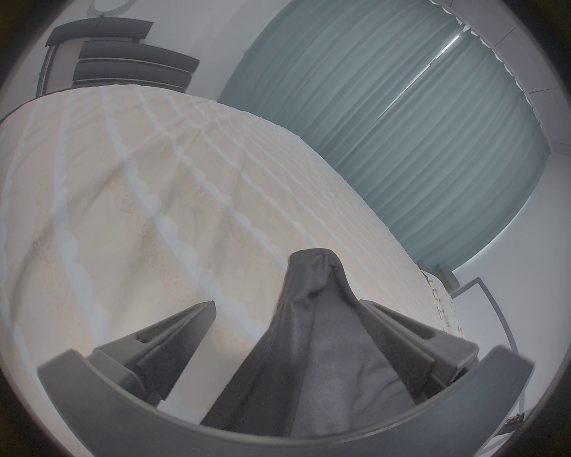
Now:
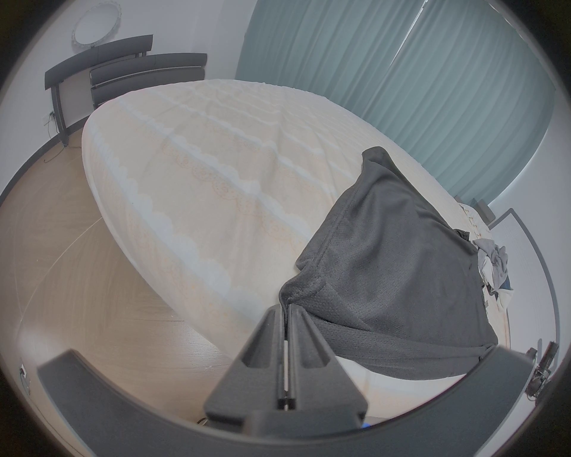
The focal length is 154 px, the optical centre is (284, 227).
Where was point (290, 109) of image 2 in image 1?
[190, 143]
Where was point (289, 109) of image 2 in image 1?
[183, 145]
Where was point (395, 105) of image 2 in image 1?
[374, 160]
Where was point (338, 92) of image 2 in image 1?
[317, 135]
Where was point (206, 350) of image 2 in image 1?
out of view
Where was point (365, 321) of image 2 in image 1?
out of view
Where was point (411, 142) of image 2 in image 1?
[382, 201]
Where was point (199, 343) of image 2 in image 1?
out of view
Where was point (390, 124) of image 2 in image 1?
[364, 179]
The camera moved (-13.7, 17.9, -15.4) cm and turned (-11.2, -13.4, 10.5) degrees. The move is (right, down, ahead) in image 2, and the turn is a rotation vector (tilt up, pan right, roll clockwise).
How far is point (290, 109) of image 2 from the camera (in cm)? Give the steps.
In image 1: (190, 143)
Lens distortion: too large to triangulate
Depth by eye ≈ 35.2 cm
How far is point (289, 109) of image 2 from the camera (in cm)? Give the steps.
In image 1: (183, 145)
Lens distortion: too large to triangulate
Depth by eye ≈ 34.2 cm
